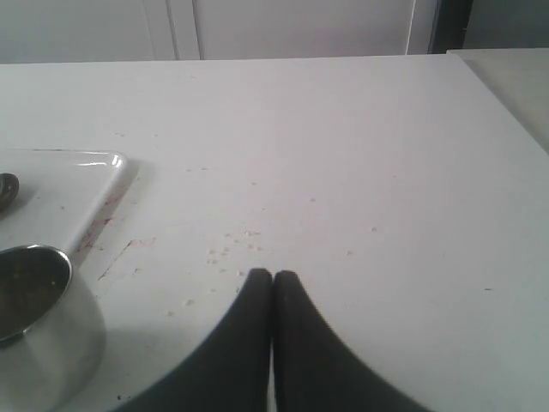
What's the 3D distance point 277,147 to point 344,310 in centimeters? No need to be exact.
The distance is about 23cm.
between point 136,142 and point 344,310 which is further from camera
The more distant is point 136,142.
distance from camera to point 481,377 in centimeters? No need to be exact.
About 26cm.
